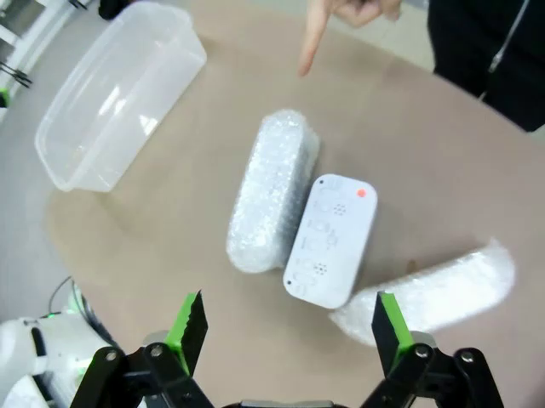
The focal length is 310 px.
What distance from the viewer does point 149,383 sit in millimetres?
97

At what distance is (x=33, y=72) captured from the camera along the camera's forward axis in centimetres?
248.1

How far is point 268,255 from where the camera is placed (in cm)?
30.1

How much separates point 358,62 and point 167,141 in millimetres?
312

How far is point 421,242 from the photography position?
32.2cm

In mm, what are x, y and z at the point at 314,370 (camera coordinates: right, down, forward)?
(49, 186, 328)

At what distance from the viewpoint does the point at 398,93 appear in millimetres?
364

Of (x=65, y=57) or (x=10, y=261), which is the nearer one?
(x=10, y=261)

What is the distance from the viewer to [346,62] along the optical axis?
396mm

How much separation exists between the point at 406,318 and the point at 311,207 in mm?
148

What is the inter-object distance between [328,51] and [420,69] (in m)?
0.137

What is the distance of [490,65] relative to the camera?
35.6 centimetres

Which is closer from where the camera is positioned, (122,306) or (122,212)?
(122,306)

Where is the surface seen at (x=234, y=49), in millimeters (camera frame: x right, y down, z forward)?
(-64, -269, 459)

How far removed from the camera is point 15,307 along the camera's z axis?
70.87 inches

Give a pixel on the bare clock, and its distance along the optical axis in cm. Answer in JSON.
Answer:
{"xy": [331, 240], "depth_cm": 30.8}

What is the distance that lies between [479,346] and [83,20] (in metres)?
3.695

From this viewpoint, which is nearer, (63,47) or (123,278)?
(123,278)
